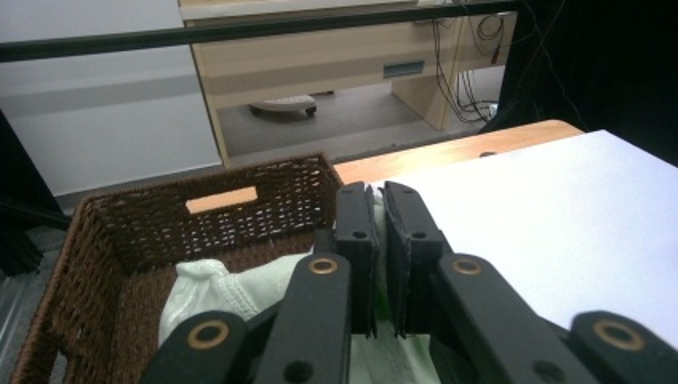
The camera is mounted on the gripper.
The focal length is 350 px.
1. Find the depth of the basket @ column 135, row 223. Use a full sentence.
The image puts the basket @ column 135, row 223 at a depth of 15.3 inches.
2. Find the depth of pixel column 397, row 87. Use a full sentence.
The image puts pixel column 397, row 87 at a depth of 87.8 inches.
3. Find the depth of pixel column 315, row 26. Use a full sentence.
The image puts pixel column 315, row 26 at a depth of 44.9 inches.
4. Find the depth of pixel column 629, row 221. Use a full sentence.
The image puts pixel column 629, row 221 at a depth of 19.3 inches.
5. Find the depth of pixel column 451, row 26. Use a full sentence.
The image puts pixel column 451, row 26 at a depth of 62.2 inches.
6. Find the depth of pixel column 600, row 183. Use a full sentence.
The image puts pixel column 600, row 183 at a depth of 22.0 inches.
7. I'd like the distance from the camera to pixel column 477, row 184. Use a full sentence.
The scene depth at pixel column 477, row 184 is 22.1 inches.
